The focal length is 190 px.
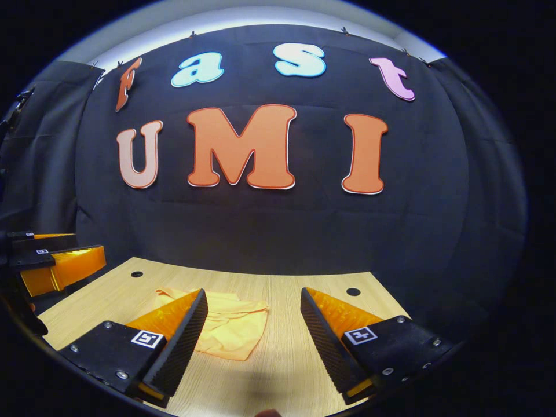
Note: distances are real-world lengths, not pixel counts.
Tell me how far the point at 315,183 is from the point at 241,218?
10.59 inches

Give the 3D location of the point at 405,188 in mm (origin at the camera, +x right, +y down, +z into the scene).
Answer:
(466, -83, 550)

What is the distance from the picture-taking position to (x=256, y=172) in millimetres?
550

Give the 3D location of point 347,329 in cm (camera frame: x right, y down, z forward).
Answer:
(4.3, 7.6, 7.9)

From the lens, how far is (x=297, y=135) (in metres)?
0.517

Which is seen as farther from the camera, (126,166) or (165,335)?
(126,166)

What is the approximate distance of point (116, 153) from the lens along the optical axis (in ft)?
1.655

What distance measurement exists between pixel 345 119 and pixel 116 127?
0.877 m

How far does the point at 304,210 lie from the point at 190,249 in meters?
0.457

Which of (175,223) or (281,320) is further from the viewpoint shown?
(175,223)

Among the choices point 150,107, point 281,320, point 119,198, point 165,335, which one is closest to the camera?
point 165,335

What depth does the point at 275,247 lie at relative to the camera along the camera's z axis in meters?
0.631

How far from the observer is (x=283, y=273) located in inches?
26.25

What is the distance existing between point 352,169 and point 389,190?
0.165 meters

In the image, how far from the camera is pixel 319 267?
65.9 cm

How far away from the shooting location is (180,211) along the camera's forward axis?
596 millimetres

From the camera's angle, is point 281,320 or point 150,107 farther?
point 150,107

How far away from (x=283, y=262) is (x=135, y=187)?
2.163 feet

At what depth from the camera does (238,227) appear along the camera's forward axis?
2.005ft

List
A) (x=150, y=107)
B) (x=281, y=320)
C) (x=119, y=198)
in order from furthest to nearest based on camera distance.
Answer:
1. (x=119, y=198)
2. (x=150, y=107)
3. (x=281, y=320)

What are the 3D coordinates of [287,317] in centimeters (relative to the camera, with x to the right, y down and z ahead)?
(3.8, 33.4, 42.4)

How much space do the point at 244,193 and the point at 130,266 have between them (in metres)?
0.621

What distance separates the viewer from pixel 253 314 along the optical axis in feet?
1.350
